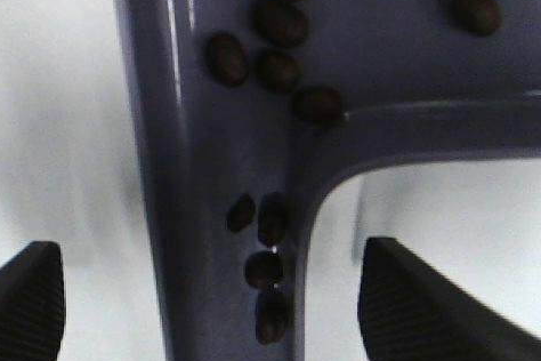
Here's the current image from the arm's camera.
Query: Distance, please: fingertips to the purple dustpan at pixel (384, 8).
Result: Around 0.068 meters.
